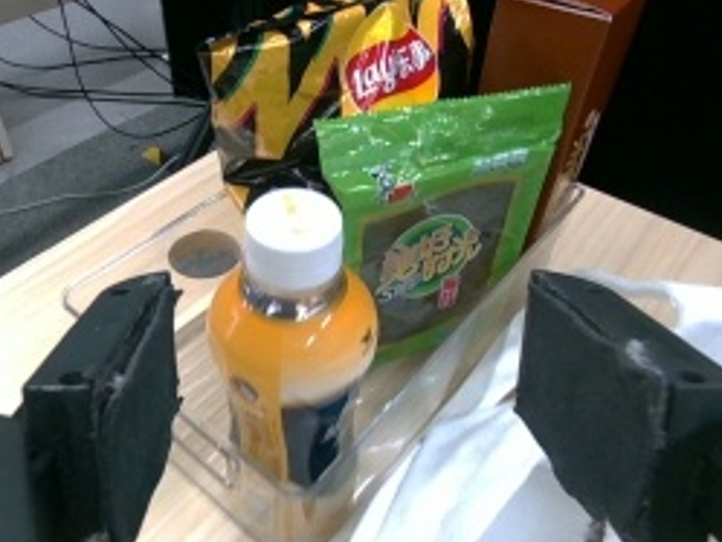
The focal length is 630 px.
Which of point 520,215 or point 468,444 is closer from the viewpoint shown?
point 468,444

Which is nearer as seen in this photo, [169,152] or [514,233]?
[514,233]

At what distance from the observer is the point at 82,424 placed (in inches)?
2.58

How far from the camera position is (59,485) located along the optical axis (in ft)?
0.220

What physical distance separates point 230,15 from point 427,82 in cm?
122.0

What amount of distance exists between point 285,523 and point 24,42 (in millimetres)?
2173

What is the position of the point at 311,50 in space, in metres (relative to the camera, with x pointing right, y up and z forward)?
(-0.021, 0.095, 0.269)

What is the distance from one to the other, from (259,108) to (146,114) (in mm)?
1613

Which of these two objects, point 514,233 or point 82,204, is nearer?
point 514,233

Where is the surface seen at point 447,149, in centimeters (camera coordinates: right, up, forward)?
(3.7, 5.3, 27.8)

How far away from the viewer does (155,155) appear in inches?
63.00

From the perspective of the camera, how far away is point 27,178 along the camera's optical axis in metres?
1.496

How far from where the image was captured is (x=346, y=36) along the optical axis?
278 mm

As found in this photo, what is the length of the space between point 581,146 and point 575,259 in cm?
13.9

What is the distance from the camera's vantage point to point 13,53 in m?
1.875

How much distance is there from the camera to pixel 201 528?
29.2 cm

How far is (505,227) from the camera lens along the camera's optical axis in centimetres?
32.7
